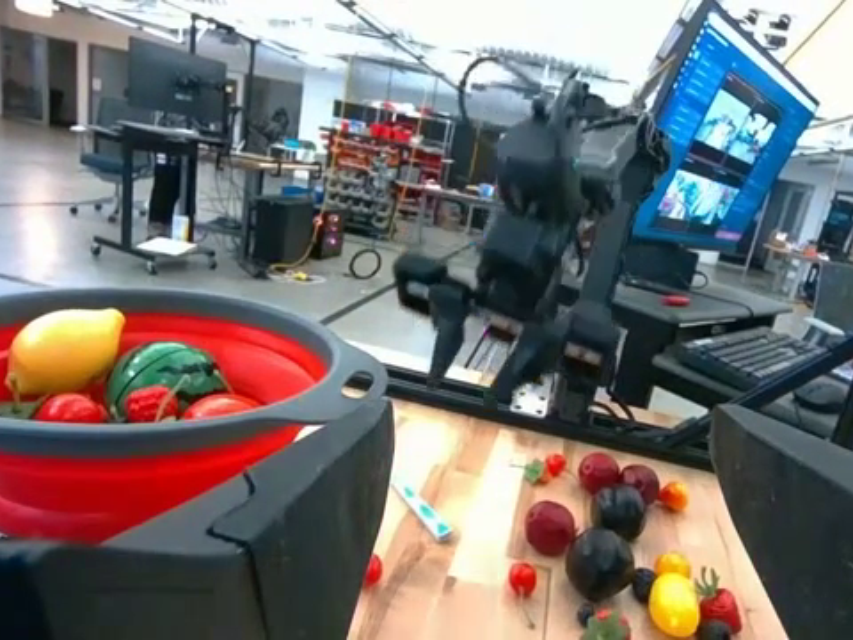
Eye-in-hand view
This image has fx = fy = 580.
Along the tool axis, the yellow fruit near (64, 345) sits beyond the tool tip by 0.176 metres.
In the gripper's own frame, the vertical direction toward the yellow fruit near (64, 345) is down.
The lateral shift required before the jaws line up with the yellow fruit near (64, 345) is 0.237 metres to the left.
